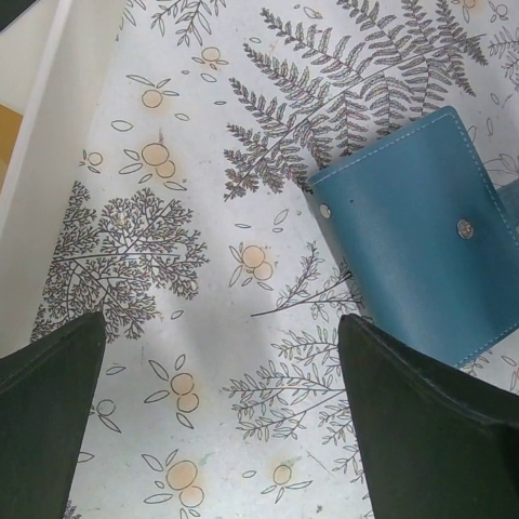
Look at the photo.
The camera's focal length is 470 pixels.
What direction, left or right, puts the gripper in line with the blue card holder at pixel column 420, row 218?
A: right
B: left
=> A
Advance the TCP 0.1 m along its approach direction: would it remain short of the blue card holder?
A: Yes
B: No
=> B
